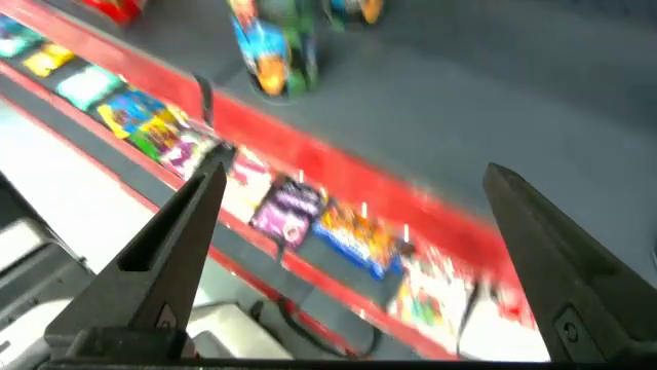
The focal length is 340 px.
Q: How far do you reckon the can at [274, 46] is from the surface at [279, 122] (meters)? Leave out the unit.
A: 0.064
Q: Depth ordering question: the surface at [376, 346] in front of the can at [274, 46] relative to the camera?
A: no
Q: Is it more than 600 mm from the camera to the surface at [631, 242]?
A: no
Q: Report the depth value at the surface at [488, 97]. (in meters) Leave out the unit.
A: 0.300
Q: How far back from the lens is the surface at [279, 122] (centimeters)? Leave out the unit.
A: 29.4
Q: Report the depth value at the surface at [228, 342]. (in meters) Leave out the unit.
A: 0.813
